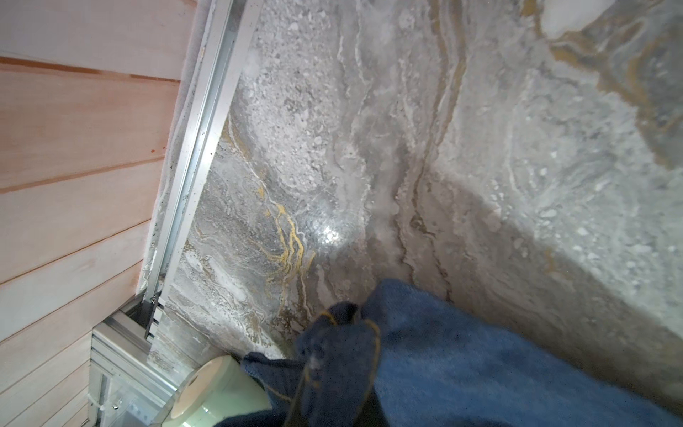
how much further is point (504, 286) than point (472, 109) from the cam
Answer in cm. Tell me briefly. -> Just about 2.5 centimeters.
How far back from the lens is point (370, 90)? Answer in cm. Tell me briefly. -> About 10.6 centimeters from the camera.
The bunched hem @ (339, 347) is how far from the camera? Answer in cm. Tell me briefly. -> About 8.6 centimeters from the camera.
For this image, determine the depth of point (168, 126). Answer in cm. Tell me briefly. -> About 19.2 centimeters from the camera.
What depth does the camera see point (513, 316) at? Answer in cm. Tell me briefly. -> Estimated at 12.8 centimeters.
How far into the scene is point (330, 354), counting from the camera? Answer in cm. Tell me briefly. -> Somewhere near 8.3 centimeters.
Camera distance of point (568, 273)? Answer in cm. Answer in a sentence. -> It's roughly 11.3 centimeters from the lens.
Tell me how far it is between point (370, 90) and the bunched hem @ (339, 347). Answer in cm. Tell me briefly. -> Best guess: 9.9 centimeters.
